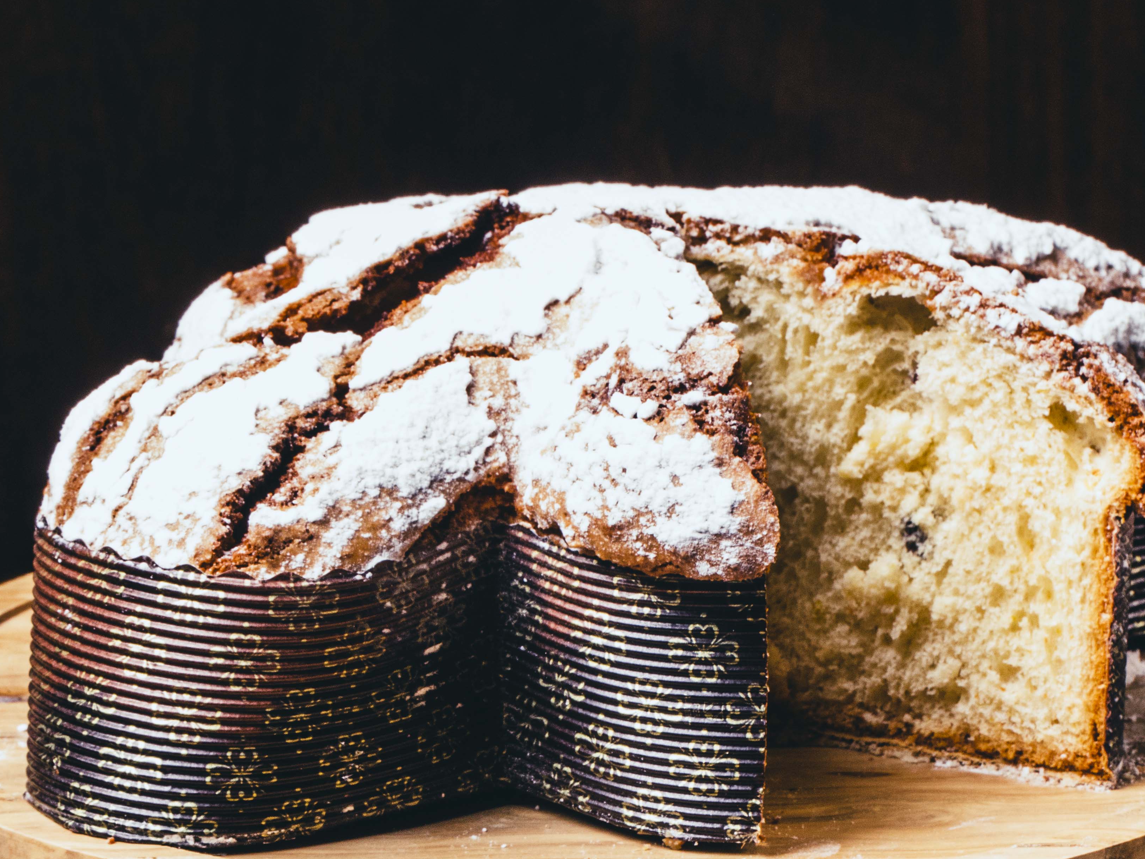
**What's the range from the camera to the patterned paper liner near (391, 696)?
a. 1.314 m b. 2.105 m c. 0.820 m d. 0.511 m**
c.

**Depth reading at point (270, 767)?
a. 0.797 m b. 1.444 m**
a.

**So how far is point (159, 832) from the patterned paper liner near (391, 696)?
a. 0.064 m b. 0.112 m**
a.

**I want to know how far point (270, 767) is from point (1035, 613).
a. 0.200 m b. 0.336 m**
a.

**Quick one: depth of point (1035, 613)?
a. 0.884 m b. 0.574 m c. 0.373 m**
a.

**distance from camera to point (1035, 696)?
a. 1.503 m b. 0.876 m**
b.

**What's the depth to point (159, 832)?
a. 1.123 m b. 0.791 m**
b.

